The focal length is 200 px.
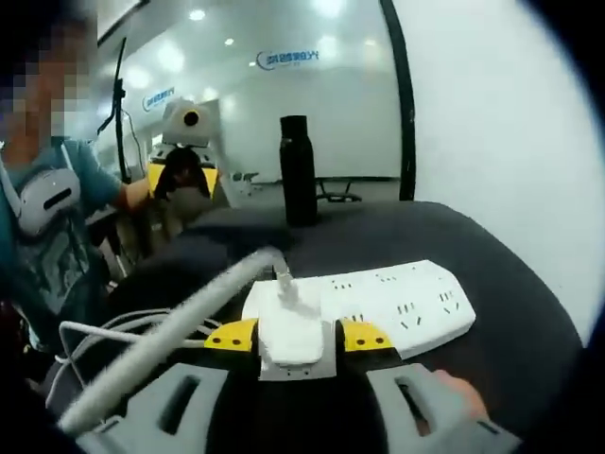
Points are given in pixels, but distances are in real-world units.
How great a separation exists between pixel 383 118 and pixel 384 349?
761 millimetres

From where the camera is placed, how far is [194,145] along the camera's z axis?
0.25 m

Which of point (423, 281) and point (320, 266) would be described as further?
point (320, 266)

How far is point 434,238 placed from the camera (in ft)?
0.99

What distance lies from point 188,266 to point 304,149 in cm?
28.0

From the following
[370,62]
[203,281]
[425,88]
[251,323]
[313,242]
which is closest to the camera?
[251,323]

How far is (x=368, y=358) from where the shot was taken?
6.5 cm

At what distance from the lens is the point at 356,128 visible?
0.65m

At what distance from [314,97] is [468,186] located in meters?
0.58

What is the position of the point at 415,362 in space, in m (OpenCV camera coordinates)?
(0.092, 0.110, 0.114)

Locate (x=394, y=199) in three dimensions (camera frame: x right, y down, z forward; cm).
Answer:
(37.8, -11.1, 74.6)

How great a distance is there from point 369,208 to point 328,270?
26.6cm

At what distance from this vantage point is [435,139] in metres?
0.46

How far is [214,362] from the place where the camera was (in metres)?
0.06

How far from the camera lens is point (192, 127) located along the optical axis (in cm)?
22.9

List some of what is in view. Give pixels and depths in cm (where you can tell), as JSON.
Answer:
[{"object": "white oblong power strip", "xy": [388, 301], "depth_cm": 14.9}, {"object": "black tabletop", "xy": [492, 284]}, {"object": "white square plastic charger", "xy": [295, 334]}]

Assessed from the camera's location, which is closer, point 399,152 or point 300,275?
point 300,275

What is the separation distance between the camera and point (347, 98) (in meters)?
0.60
